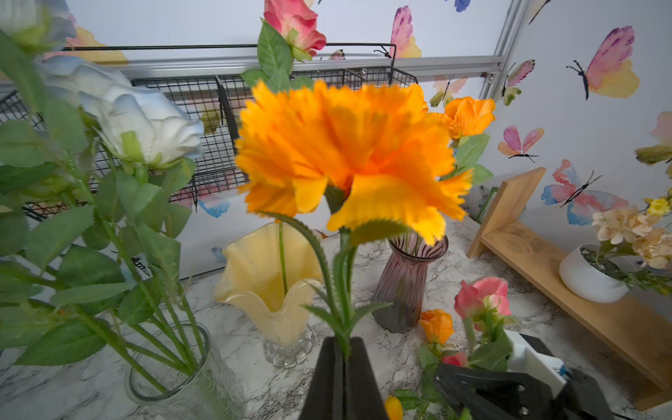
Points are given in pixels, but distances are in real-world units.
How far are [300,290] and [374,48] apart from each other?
0.47 meters

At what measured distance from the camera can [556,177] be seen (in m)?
0.61

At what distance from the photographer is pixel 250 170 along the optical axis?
7.0 centimetres

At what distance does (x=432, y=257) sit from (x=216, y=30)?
456mm

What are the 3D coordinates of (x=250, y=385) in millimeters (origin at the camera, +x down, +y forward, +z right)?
(279, 399, -144)

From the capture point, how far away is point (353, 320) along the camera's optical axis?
85mm

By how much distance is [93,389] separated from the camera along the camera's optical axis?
39.1 centimetres

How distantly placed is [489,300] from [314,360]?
12.33 inches

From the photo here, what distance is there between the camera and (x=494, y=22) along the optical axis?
58.4 centimetres

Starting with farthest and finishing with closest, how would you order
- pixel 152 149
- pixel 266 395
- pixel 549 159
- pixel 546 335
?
1. pixel 549 159
2. pixel 546 335
3. pixel 266 395
4. pixel 152 149

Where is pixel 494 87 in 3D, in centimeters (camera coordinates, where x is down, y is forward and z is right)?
(-32.8, 68.0, 45.6)

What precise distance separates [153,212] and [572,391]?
35.9 cm

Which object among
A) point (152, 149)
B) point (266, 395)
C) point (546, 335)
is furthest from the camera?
point (546, 335)

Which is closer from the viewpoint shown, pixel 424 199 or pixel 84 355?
pixel 424 199

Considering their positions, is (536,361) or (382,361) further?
(382,361)

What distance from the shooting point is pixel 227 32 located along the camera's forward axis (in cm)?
37.5

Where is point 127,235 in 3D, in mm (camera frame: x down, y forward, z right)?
(21, 215, -187)

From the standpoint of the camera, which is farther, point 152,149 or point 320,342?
point 320,342

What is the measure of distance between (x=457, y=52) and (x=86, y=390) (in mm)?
977

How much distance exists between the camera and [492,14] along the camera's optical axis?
571 millimetres

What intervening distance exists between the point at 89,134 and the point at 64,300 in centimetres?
11.8

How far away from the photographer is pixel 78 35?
0.31m

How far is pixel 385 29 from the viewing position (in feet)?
1.58
